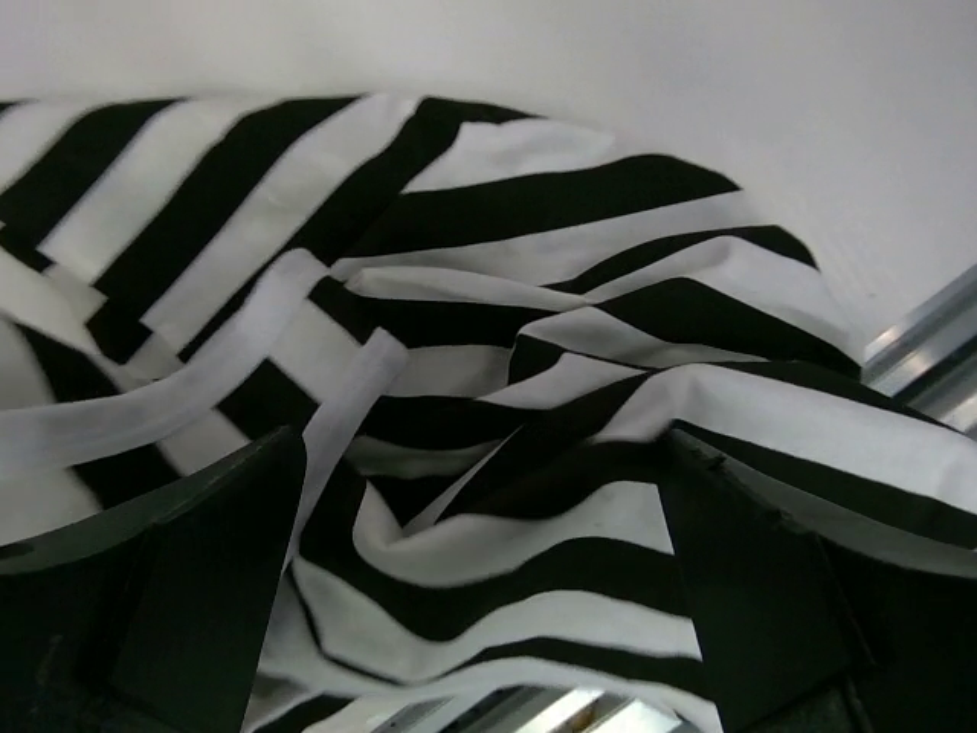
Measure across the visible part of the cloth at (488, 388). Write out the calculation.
Actual size ≈ 18.1 cm
Edge pixels: (487, 688), (489, 106)
Size in pixels = √((489 - 487)² + (688 - 106)²) = 582 px
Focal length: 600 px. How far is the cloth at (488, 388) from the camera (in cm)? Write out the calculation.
Depth = focal length · actual size / size in pixels = 600 · 18.1 / 582 = 18.7 cm
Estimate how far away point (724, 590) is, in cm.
11.1
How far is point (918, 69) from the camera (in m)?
0.209
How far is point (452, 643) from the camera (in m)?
0.142
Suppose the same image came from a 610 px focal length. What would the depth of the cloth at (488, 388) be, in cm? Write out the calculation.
Depth = focal length · actual size / size in pixels = 610 · 18.1 / 582 = 19.0 cm
